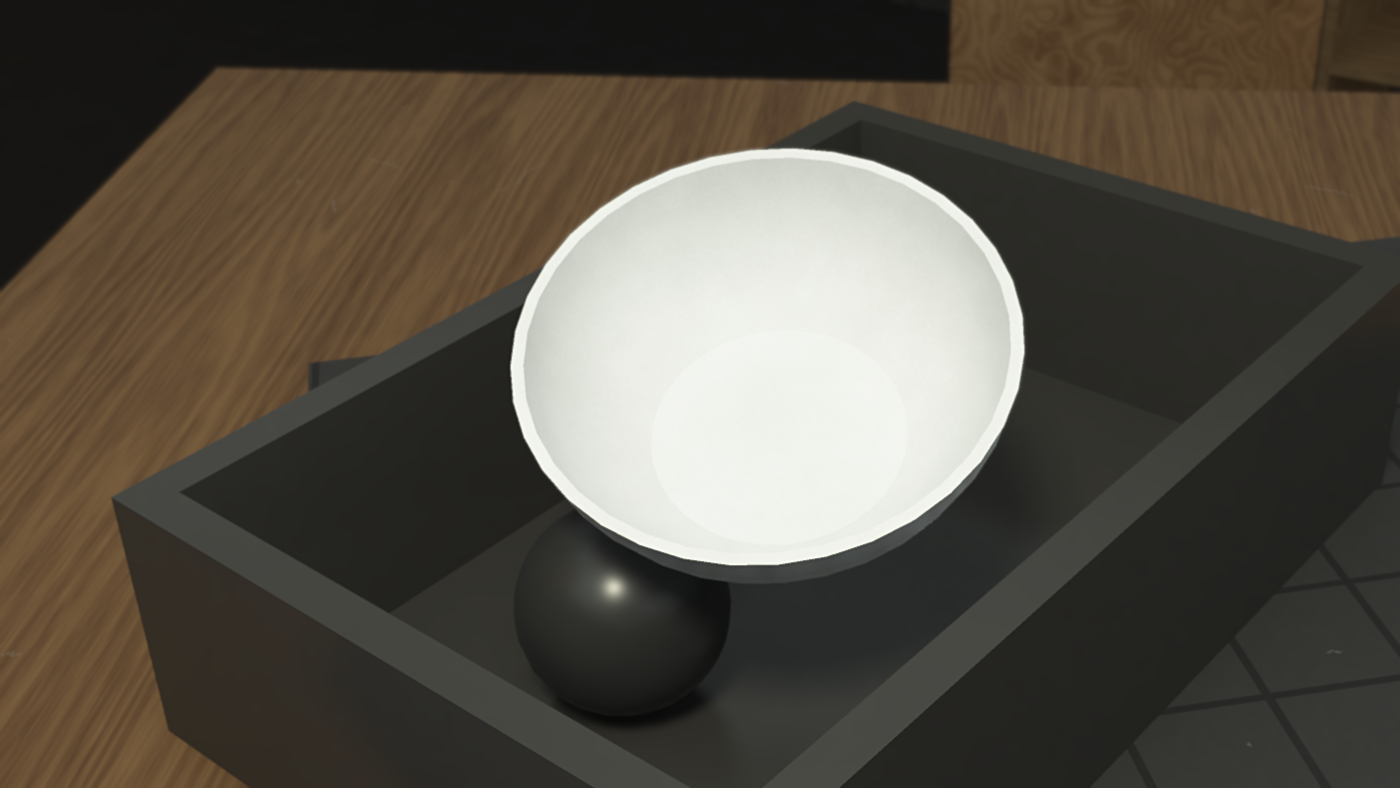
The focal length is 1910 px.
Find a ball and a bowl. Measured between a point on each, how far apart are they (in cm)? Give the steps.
Ball: at (615, 621), depth ≈ 46.3 cm
Bowl: at (768, 364), depth ≈ 50.6 cm
Difference in the image plane ≈ 7.4 cm
Depth difference = 50.6 − 46.3 = 4.3 cm
Distance = √(difference in the image plane² + depth difference²) = √(7.4² + 4.3²) = 8.6 cm
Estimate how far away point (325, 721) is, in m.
0.438
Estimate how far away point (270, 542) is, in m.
0.494
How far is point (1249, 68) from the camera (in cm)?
225.4
